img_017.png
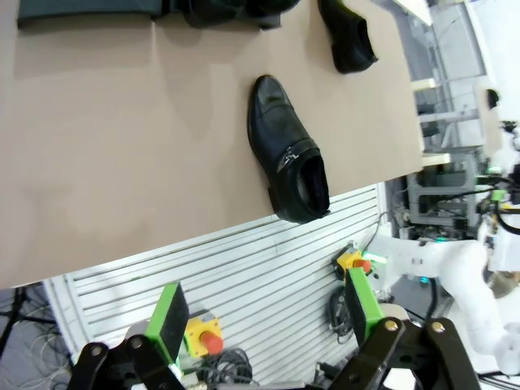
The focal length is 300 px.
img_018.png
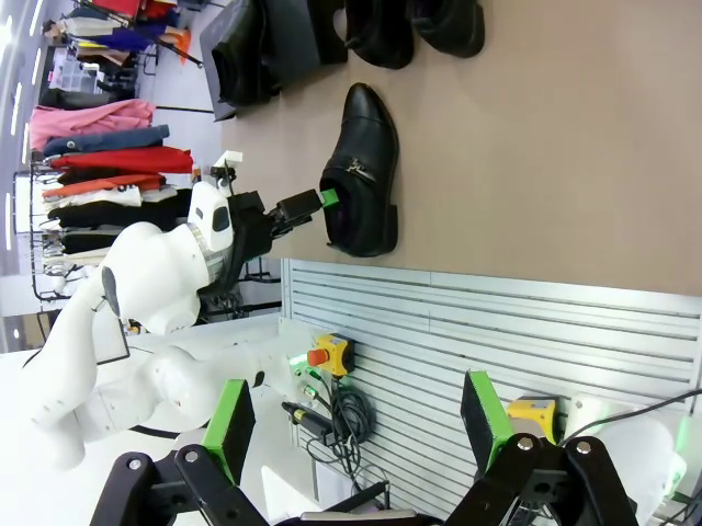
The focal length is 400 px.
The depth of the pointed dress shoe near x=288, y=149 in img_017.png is 48.1cm.
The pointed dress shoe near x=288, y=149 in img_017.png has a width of 10.4cm.
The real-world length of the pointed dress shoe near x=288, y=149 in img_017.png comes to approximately 26.9cm.
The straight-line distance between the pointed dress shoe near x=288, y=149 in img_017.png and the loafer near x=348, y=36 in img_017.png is 35.4cm.
